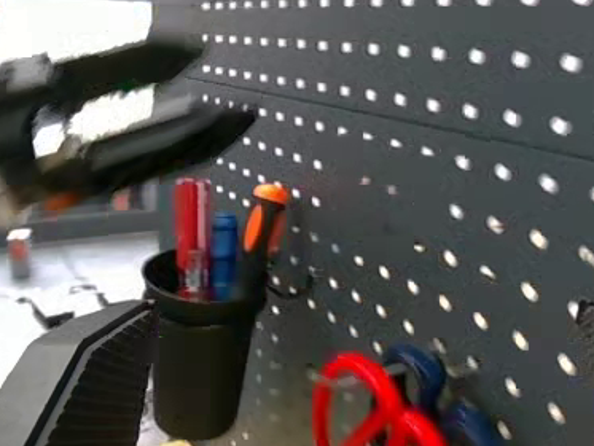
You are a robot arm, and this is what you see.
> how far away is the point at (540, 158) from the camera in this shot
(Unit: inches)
It's 9.4 in away.
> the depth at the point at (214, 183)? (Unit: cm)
Roughly 50.9 cm.
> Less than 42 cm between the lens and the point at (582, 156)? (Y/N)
Y
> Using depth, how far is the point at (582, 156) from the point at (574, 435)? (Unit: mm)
Around 109 mm, point to point.
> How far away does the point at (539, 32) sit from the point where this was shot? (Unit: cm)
23.3 cm from the camera.
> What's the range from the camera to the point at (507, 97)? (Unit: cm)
The point at (507, 97) sits about 25.0 cm away.
